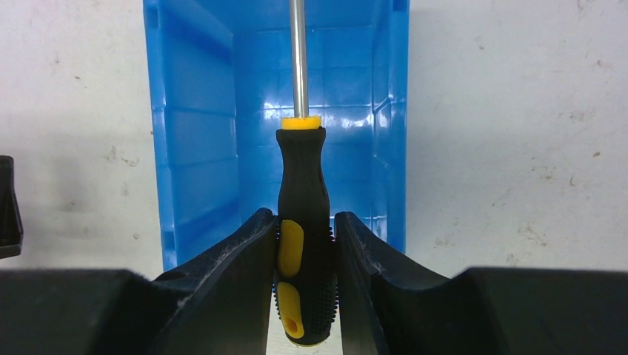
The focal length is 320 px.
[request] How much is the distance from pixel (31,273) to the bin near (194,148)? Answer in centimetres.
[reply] 20.5
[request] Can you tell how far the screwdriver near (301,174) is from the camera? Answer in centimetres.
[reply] 12.4
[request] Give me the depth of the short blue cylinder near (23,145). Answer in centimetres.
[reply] No short blue cylinder in this image.
